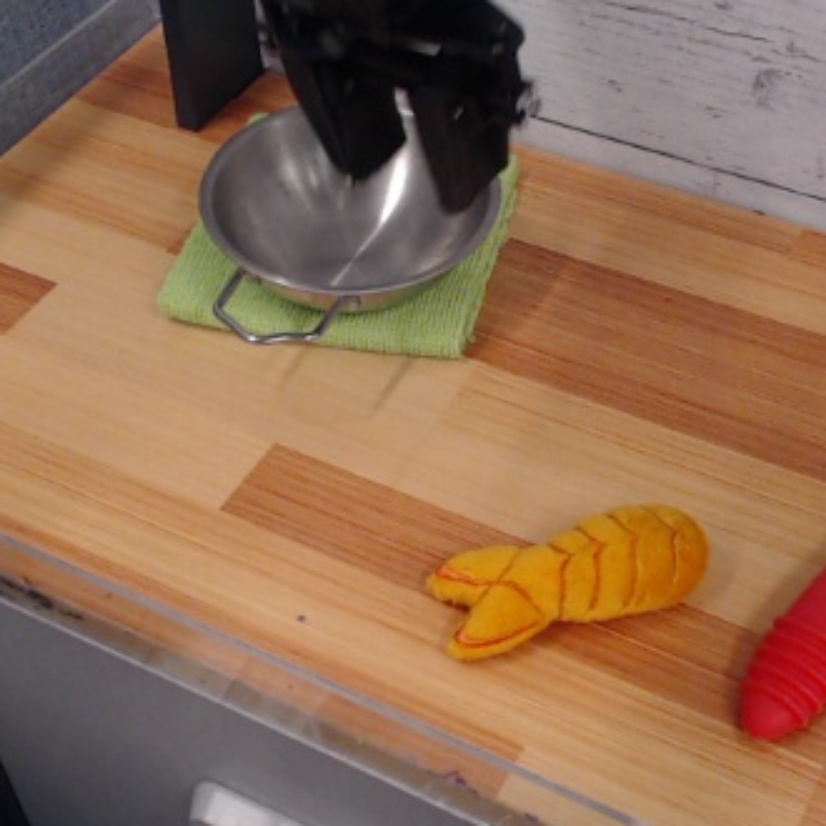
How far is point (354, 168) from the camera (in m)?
0.48
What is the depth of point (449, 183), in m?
0.45
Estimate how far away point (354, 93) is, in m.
0.47
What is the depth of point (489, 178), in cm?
46.3
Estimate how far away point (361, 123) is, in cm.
47.6
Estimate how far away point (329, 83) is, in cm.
45.8
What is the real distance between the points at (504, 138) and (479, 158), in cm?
1.0
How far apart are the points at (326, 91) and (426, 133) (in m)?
0.04
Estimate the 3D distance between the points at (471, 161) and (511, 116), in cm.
3.6
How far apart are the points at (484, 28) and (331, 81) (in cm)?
6.7
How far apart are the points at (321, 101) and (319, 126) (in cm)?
1.4
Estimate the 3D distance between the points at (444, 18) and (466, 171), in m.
0.05
